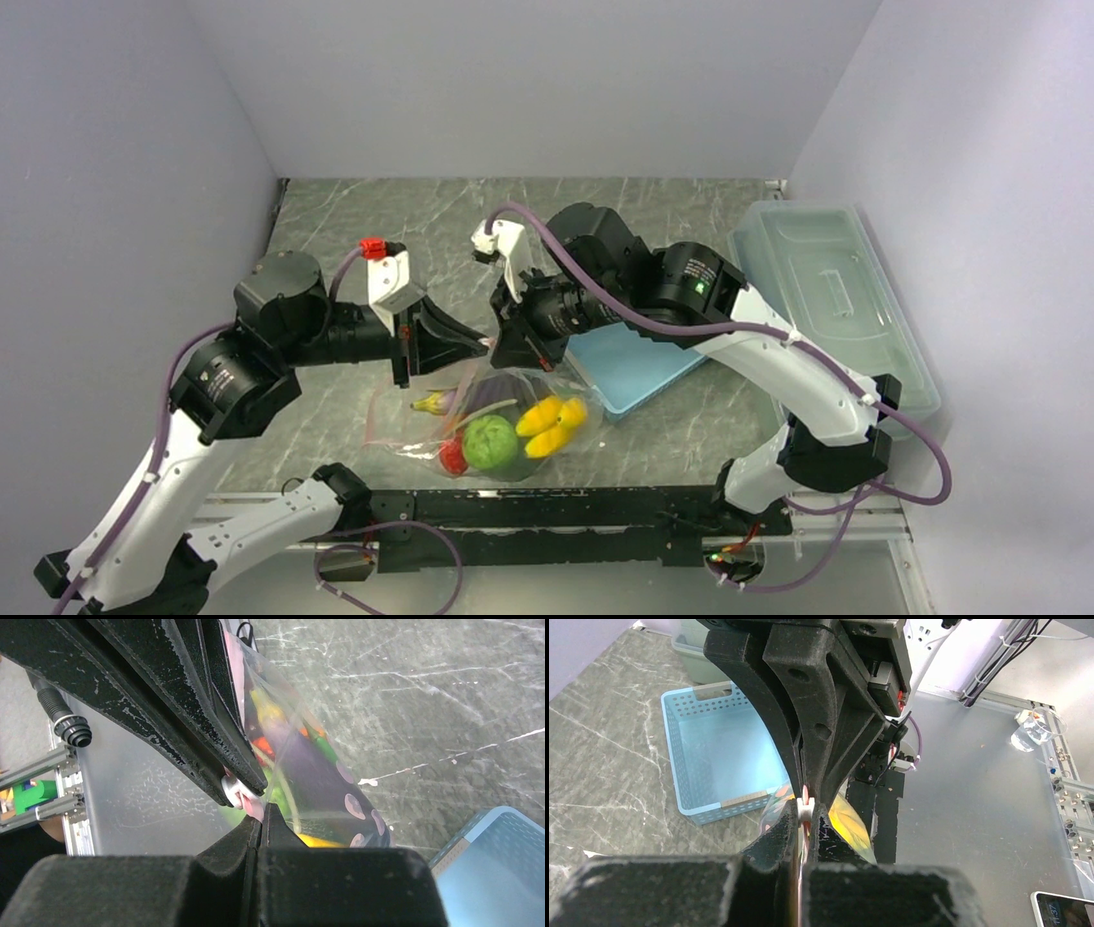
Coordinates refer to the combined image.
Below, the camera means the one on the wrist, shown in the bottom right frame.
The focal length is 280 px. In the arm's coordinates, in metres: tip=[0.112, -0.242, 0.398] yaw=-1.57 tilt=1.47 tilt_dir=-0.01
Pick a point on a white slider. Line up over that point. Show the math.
White slider: at (806, 807)
Where the gripper would land: (789, 908)
Offset right in the picture: about -0.003 m
Offset up in the picture: about -0.008 m (as if seen from straight overhead; perspective puts the point's pixel above the landing spot)
Picture right, in the arm's axes = (cos(yaw), sin(yaw)) = (cos(-1.57), sin(-1.57)) = (0.001, -1.000)
Picture up, in the arm's axes = (-sin(yaw), cos(yaw)) = (1.000, 0.001)
Move = offset right * picture right + offset up * picture up = -0.003 * (0.001, -1.000) + (-0.008) * (1.000, 0.001) = (-0.008, 0.003) m
New position = tip + move = (0.112, -0.242) + (-0.008, 0.003) = (0.104, -0.239) m
Length of the move = sqrt((-0.008)^2 + 0.003^2) = 0.009 m
Already lined up (within 0.02 m)? 0.009 < 0.02, so yes
